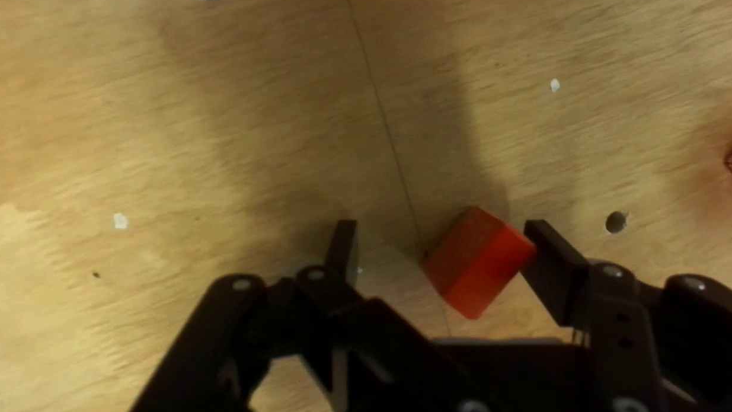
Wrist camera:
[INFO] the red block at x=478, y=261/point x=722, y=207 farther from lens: point x=722, y=207
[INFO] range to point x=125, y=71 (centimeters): 14
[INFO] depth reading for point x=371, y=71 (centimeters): 15
